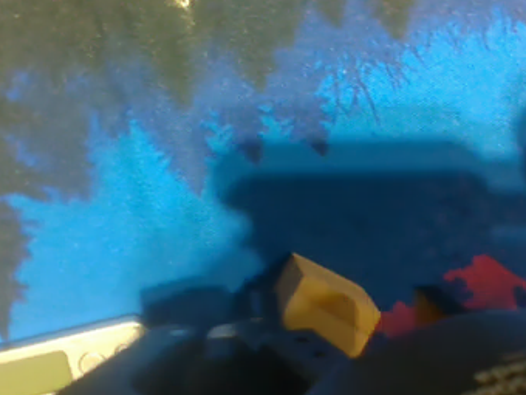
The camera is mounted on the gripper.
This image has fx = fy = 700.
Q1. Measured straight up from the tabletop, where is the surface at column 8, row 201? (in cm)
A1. 0.0

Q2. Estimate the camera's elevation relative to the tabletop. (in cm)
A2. 25.7

